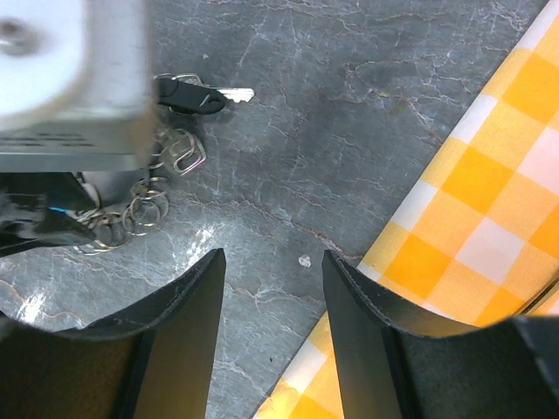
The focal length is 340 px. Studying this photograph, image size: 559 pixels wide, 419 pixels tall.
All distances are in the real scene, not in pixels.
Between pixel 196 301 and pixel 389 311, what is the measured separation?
0.174 ft

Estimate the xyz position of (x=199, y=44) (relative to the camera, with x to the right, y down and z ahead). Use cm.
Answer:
(-4.8, -10.0, 20.6)

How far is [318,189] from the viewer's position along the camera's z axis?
0.19m

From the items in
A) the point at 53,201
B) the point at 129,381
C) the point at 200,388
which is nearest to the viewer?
the point at 129,381

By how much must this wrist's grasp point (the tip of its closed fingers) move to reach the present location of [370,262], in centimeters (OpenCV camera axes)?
(5.1, 0.7, 3.0)

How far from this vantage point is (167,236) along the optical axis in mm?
209

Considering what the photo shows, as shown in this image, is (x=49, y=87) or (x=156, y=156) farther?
(x=156, y=156)

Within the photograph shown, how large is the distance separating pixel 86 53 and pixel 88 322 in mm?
209

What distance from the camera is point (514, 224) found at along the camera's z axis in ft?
0.55

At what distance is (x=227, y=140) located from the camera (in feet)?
0.66

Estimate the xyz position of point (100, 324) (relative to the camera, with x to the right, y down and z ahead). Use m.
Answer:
(-0.039, 0.025, 0.075)

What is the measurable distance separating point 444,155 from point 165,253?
6.57 inches

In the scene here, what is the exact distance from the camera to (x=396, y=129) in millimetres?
184

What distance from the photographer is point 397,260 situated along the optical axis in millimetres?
175

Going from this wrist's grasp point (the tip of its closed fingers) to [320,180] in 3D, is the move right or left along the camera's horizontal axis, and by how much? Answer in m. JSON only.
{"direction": "right", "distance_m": 0.026}

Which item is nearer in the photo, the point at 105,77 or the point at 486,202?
the point at 105,77

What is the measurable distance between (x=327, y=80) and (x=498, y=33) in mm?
90

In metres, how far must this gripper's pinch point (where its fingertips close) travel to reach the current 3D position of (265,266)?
0.05

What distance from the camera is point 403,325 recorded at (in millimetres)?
73

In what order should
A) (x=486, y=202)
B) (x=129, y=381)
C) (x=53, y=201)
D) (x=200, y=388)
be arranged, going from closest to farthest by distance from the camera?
(x=129, y=381) → (x=200, y=388) → (x=486, y=202) → (x=53, y=201)

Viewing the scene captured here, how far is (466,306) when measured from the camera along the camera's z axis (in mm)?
172

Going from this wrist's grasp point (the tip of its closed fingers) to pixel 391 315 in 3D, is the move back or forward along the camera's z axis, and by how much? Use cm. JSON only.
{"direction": "back", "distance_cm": 6.9}

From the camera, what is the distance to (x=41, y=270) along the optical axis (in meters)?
0.23

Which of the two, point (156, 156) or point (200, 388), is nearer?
point (200, 388)

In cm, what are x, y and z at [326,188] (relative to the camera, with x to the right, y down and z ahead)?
(2.7, -1.2, 19.1)

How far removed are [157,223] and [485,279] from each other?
185 millimetres
